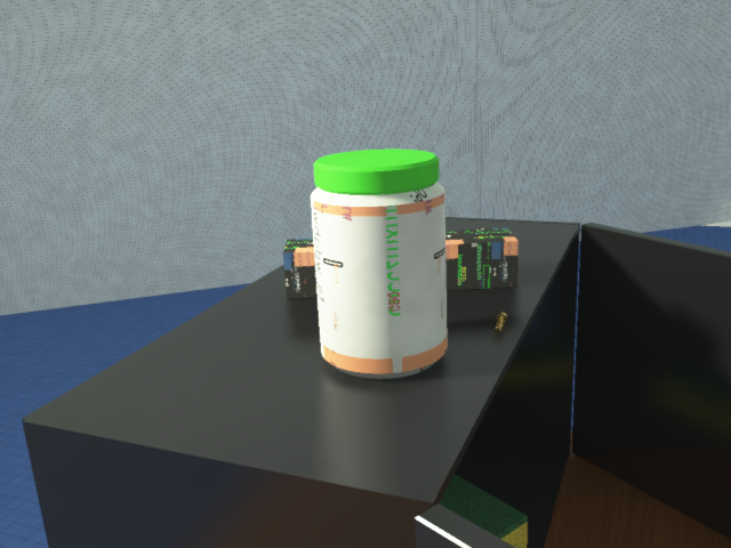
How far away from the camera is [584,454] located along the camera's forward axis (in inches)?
31.74

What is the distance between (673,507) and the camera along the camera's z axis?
0.718 meters

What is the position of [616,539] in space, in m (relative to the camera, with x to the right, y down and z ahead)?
(0.234, 0.248, 0.682)

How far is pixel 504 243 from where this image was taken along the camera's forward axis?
552 millimetres

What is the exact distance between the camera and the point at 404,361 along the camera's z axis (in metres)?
0.413

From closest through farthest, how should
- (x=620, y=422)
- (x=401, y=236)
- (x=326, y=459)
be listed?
1. (x=326, y=459)
2. (x=401, y=236)
3. (x=620, y=422)

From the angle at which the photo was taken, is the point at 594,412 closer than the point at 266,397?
No

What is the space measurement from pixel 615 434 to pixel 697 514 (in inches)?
4.19

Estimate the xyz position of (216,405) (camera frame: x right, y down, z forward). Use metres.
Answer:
(-0.081, 0.072, 0.398)

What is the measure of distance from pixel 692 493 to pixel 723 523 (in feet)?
0.117

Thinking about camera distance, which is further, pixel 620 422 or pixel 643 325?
pixel 620 422

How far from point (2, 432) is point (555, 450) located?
2246mm

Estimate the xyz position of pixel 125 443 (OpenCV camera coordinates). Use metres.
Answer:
(-0.120, 0.085, 0.365)

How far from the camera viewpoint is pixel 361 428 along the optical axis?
0.367 meters

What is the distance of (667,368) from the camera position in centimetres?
69.0

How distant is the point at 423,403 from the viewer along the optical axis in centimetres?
39.0

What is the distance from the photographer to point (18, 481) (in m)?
2.200

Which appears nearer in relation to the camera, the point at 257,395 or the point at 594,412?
the point at 257,395

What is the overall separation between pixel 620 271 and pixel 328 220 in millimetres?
416

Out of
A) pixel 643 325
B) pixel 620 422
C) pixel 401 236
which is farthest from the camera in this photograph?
pixel 620 422

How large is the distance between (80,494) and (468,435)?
20.9cm

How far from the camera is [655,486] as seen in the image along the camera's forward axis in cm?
73.2

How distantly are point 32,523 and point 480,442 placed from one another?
5.340 feet
